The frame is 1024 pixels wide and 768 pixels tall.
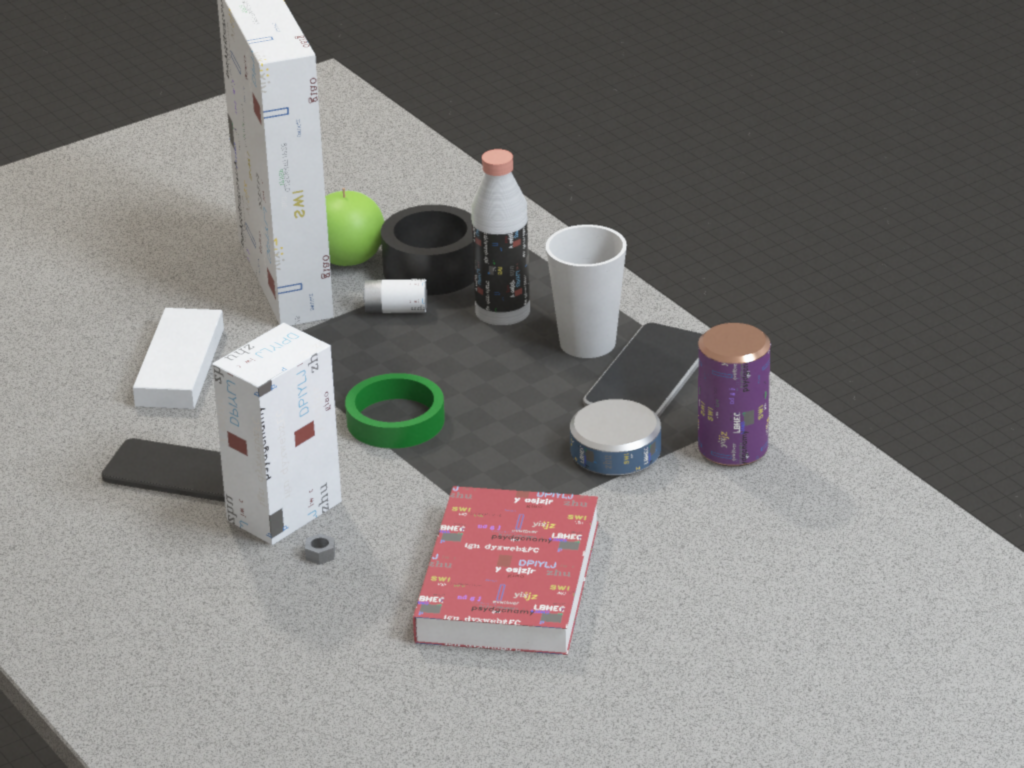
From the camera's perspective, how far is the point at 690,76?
5.006 meters

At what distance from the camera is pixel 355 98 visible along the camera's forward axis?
11.682 feet

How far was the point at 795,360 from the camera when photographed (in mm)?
4302

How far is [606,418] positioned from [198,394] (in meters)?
0.410

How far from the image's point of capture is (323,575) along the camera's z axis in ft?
9.204

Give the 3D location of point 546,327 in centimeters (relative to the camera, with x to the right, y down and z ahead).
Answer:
(3.5, -5.7, 314.1)

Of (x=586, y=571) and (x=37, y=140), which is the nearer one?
(x=586, y=571)

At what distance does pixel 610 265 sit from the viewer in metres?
3.029

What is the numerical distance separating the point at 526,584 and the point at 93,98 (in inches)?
96.30

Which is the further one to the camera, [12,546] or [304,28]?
[304,28]

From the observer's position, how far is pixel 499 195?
3.075m

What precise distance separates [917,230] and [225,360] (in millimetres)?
1996

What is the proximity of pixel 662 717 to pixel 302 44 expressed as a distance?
0.795 meters

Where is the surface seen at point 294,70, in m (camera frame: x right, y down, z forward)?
(-0.208, -0.300, 3.007)

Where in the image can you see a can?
[615,437]

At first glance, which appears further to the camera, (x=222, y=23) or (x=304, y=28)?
(x=304, y=28)

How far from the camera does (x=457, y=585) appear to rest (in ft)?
8.986

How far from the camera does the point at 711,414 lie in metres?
2.902
